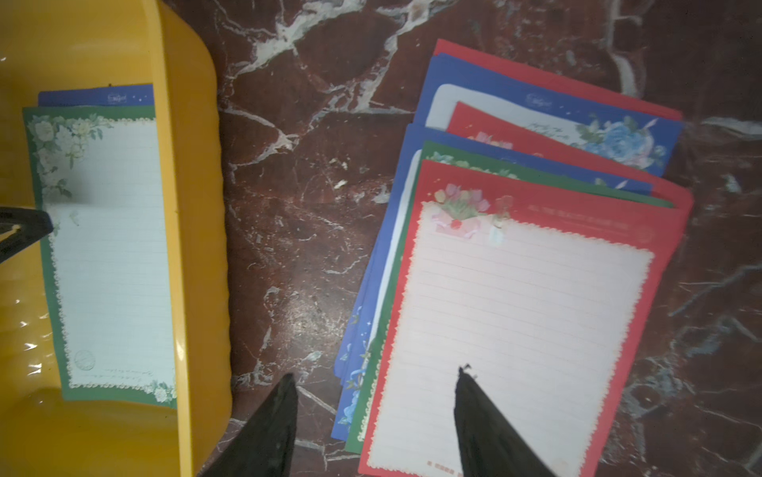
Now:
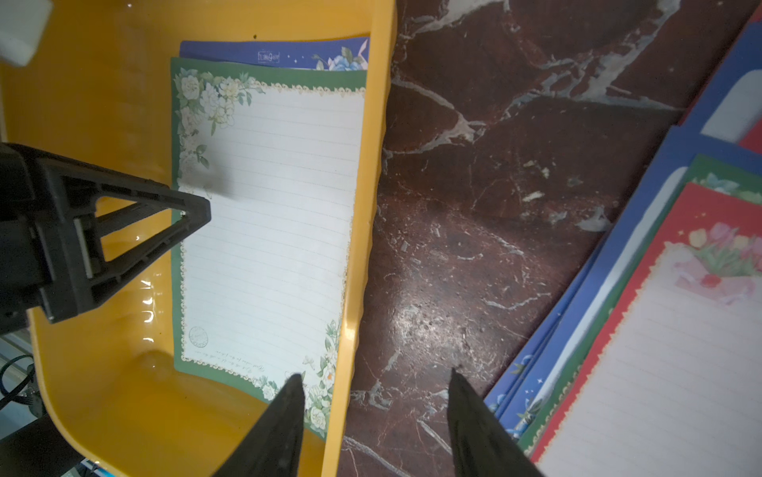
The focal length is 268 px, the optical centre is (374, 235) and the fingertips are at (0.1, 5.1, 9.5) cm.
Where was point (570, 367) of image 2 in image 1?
[387, 308]
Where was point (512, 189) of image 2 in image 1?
[325, 181]
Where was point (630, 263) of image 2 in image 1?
[404, 221]
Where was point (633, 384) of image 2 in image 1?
[430, 310]
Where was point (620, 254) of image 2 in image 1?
[397, 216]
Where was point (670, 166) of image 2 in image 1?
[412, 150]
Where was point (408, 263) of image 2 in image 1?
[263, 252]
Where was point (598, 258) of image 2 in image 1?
[385, 222]
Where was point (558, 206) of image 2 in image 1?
[358, 188]
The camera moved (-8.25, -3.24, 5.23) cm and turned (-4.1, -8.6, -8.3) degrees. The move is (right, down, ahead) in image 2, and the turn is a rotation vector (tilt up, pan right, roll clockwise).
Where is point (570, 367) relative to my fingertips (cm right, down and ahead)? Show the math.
In image 1: (387, 308)
Lens distortion: small
With the camera's turn undone = (387, 308) rotated by (4.1, 8.6, 8.3) degrees = (418, 293)
Parallax in x = 418 - 570 = -152 px
Pixels from centre = 418 - 374 = 44 px
Depth = (focal length · move right - pixels from centre · move ahead) / parallax = (268 · (-8.25) - 44 · 5.23) / (-152) = (-2211 - 230.12) / (-152) = -2441.12 / (-152) = 16.1 cm
Right of the camera ≈ 11.8 cm
Down from the camera ≈ 7.4 cm
From the fingertips = (right, down, depth) - fingertips = (11.8, 7.4, 16.1) - (0.1, 5.1, 9.5) = (11.7, 2.3, 6.6) cm
If I closed now, would that point be between the fingertips? no
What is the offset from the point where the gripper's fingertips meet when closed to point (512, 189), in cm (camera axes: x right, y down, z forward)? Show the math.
In image 1: (325, 181)
Lens distortion: small
With the camera's turn undone = (325, 181) rotated by (4.1, 8.6, 8.3) degrees = (375, 158)
Parallax in x = 375 - 512 = -137 px
Pixels from centre = 375 - 374 = 1 px
Depth = (focal length · move right - pixels from centre · move ahead) / parallax = (268 · (-8.25) - 1 · 5.23) / (-137) = (-2211 - 5.23) / (-137) = -2216.23 / (-137) = 16.2 cm
Right of the camera ≈ 8.4 cm
Down from the camera ≈ -2.5 cm
From the fingertips = (right, down, depth) - fingertips = (8.4, -2.5, 16.2) - (0.1, 5.1, 9.5) = (8.3, -7.6, 6.7) cm
If I closed now, would that point be between the fingertips? no
